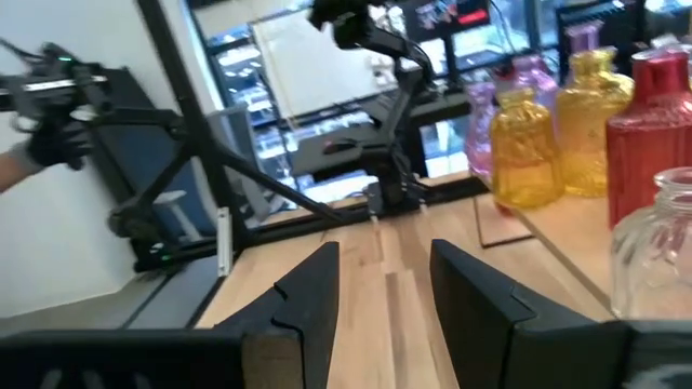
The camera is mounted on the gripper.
To get farther from the red vase seen at (x=650, y=130), which way should the gripper slide sideways in the camera's view, left or right?

Left.

If a robot wrongly reported which side of the yellow vase seen at (x=527, y=179) the red vase seen at (x=650, y=130) is on, what did it report, right or left?

Left.

Would rotating the camera to the right push the yellow vase seen at (x=527, y=179) further from the centre of view?

No.

Would it be accurate to say the red vase seen at (x=650, y=130) is farther from the camera than the yellow vase seen at (x=527, y=179)?

No.

